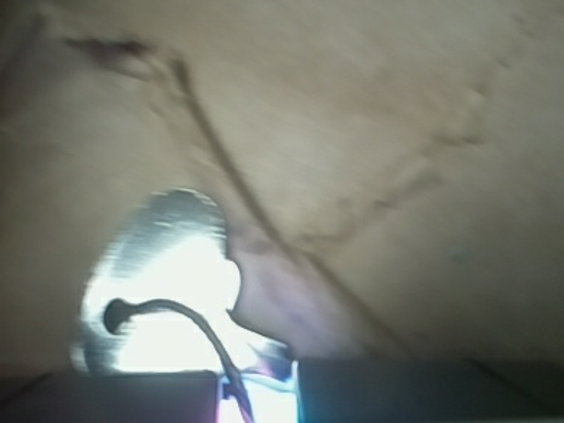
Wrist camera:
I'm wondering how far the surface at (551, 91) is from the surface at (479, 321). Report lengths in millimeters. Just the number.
37
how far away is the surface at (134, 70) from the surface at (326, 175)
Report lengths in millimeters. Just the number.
37
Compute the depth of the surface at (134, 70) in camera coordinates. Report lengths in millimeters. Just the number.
80
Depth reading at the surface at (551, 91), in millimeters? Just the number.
75
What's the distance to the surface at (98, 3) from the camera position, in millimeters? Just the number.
82
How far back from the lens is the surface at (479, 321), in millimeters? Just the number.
71
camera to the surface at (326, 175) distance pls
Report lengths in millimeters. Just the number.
76
